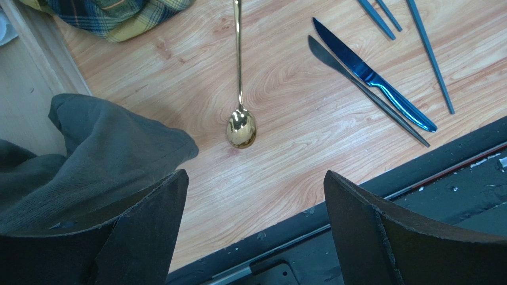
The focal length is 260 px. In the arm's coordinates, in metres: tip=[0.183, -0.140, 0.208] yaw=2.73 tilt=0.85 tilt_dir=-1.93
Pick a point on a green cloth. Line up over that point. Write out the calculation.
Green cloth: at (89, 154)
Spot straight below the gripper: (266, 155)
Offset right in the picture ≈ -0.101 m
Offset up in the picture ≈ 0.012 m
Picture right, in the arm's axes = (cos(yaw), sin(yaw)) = (cos(2.73), sin(2.73)) = (-0.916, 0.400)
Picture up, in the arm's axes = (-sin(yaw), cos(yaw)) = (-0.400, -0.916)
Move = offset right × picture right + offset up × picture up = -0.101 × (-0.916, 0.400) + 0.012 × (-0.400, -0.916) = (0.088, -0.051) m
Target = tip + move = (0.183, -0.140) + (0.088, -0.051) = (0.271, -0.191) m
Distance to move = √(0.088² + (-0.051)²) = 0.102 m
Lined up already (within 0.02 m)? 0.102 ≥ 0.02, so no
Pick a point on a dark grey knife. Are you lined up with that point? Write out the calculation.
Dark grey knife: at (364, 87)
Spot straight below the gripper: (266, 155)
Offset right in the picture ≈ 0.128 m
Offset up in the picture ≈ 0.092 m
Picture right, in the arm's axes = (cos(yaw), sin(yaw)) = (cos(2.73), sin(2.73)) = (-0.916, 0.400)
Picture up, in the arm's axes = (-sin(yaw), cos(yaw)) = (-0.400, -0.916)
Move = offset right × picture right + offset up × picture up = 0.128 × (-0.916, 0.400) + 0.092 × (-0.400, -0.916) = (-0.154, -0.033) m
Target = tip + move = (0.183, -0.140) + (-0.154, -0.033) = (0.029, -0.173) m
Distance to move = √((-0.154)² + (-0.033)²) = 0.157 m
Lined up (within 0.02 m)? 0.157 ≥ 0.02, so no
